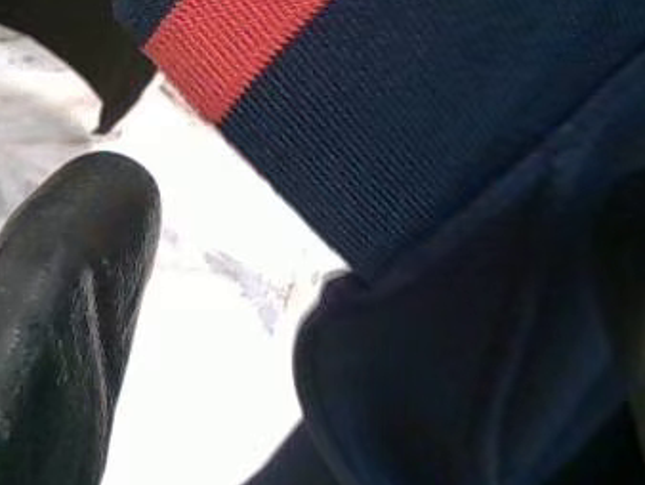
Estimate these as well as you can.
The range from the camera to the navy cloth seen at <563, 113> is 10 centimeters.
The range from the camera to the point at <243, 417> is 84 centimeters.
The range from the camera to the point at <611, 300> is 9 centimeters.
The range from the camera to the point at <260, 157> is 9 centimeters.
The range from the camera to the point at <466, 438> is 12 centimeters.
